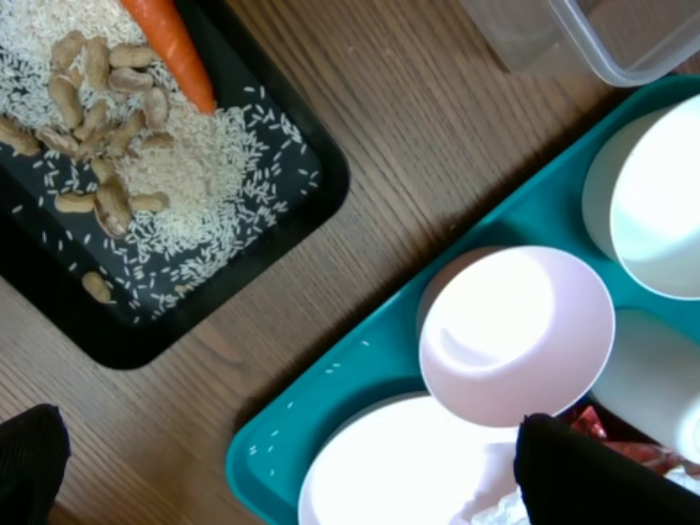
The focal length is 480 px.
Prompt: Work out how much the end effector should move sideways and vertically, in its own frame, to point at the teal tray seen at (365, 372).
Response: The in-plane displacement from the gripper axis to the teal tray seen at (365, 372) amounts to 5.1 cm to the right and 14.4 cm down.

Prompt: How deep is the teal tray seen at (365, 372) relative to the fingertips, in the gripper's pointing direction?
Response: The approach-axis offset between the TCP and the teal tray is 19.6 cm.

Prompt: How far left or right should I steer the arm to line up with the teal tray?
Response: The off-center distance of the teal tray from the gripper centerline is 5.1 cm to the right.

